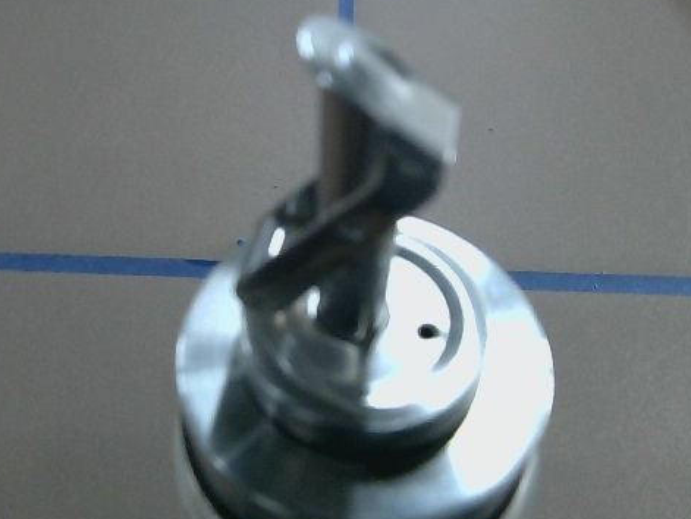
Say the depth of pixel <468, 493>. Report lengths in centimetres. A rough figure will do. 10 cm
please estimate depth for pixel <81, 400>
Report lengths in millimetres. 259 mm
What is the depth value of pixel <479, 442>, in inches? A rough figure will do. 4 in
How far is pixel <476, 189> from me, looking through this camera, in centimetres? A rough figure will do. 34 cm
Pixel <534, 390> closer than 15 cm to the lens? yes
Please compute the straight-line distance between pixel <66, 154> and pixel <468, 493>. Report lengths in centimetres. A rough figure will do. 30 cm
